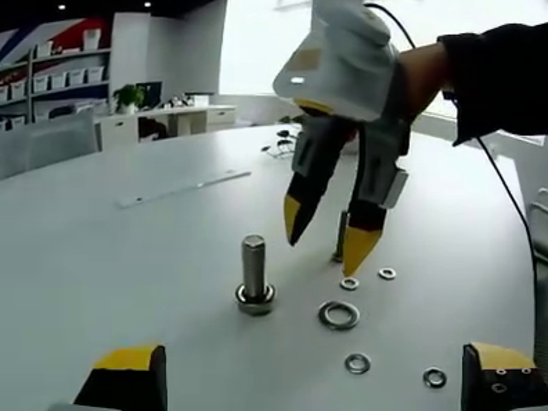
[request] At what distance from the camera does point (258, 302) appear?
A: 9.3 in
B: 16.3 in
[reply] A: 9.3 in
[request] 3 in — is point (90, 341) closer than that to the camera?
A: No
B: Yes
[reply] A: No
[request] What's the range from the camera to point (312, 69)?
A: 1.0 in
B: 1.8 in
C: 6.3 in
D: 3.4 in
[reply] C: 6.3 in
